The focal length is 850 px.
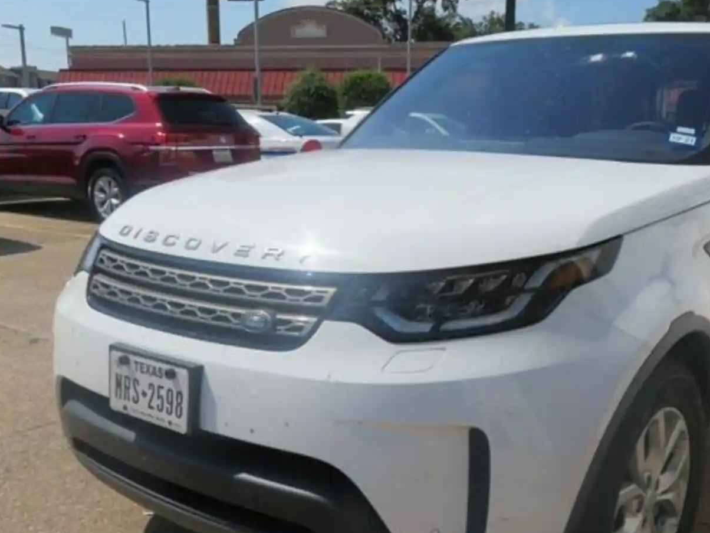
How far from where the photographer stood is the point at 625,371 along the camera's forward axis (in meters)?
1.99

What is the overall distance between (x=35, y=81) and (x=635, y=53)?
75.8 m

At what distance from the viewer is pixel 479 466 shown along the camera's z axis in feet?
5.98

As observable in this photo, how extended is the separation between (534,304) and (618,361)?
0.26m

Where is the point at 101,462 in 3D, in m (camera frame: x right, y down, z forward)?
(-0.71, 0.55, 2.42)

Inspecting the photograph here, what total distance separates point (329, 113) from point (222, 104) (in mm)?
26636

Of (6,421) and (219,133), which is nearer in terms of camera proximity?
(6,421)

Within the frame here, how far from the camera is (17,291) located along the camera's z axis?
671 centimetres

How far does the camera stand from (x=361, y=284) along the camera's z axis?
1942 mm

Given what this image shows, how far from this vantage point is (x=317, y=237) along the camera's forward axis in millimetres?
2063

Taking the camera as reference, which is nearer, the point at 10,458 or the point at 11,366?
the point at 10,458

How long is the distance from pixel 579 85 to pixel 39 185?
29.7ft

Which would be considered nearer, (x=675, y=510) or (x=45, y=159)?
(x=675, y=510)

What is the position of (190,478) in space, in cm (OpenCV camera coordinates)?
(-40, 52, 208)

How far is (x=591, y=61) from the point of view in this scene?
3263mm

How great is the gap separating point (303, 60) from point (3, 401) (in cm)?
4634

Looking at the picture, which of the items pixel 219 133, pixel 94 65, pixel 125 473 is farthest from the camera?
pixel 94 65

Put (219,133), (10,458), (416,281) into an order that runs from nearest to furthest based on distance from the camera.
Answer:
(416,281) → (10,458) → (219,133)

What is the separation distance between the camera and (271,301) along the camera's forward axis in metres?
2.03

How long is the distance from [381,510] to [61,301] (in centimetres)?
132

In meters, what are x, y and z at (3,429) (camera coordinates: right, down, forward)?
(-1.55, 0.73, 3.89)

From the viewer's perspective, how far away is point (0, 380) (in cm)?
457

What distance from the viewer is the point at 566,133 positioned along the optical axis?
3000mm
